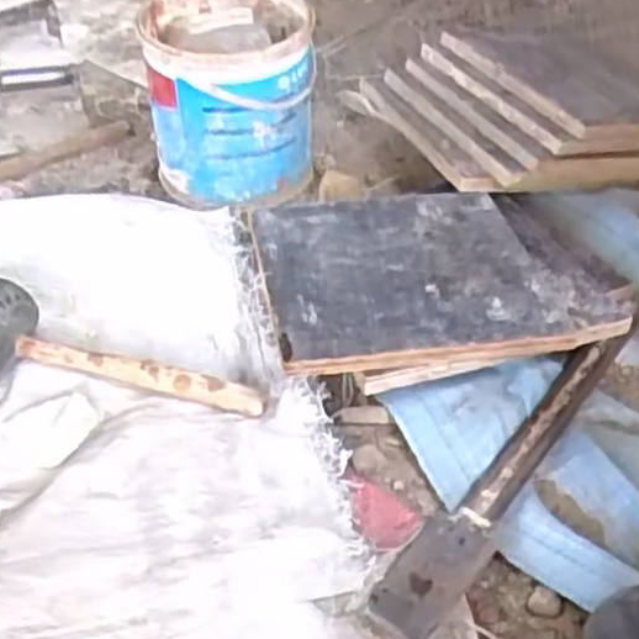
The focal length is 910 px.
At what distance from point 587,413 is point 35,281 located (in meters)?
0.524

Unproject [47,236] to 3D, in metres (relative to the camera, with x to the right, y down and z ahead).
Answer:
(-0.264, -0.081, 0.893)

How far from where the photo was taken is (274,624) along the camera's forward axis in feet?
2.137

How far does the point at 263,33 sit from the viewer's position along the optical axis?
0.905 m

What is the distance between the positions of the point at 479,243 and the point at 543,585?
32.3 cm

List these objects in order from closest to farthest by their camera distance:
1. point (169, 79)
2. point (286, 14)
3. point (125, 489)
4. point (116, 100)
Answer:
1. point (125, 489)
2. point (169, 79)
3. point (286, 14)
4. point (116, 100)

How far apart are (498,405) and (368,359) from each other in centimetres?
14.1

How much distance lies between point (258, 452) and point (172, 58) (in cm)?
37.7

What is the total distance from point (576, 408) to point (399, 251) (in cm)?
21.1

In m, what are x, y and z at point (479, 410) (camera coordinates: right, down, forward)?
(0.139, 0.079, 0.781)

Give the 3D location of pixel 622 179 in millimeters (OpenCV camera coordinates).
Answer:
(335, -155, 999)

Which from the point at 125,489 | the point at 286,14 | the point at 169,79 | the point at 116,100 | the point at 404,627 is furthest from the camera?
the point at 116,100

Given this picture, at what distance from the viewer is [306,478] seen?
720 mm

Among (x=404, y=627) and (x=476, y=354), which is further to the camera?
(x=476, y=354)

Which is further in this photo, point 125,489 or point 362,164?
point 362,164

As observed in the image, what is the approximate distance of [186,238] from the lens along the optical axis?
902 mm

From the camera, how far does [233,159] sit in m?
0.929

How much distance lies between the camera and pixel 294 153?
95.9cm

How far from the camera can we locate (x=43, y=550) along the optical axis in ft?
2.174

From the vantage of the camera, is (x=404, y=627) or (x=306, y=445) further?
(x=306, y=445)

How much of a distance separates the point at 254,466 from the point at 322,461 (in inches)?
2.18

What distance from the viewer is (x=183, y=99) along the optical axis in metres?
0.880

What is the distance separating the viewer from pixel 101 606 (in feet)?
2.108
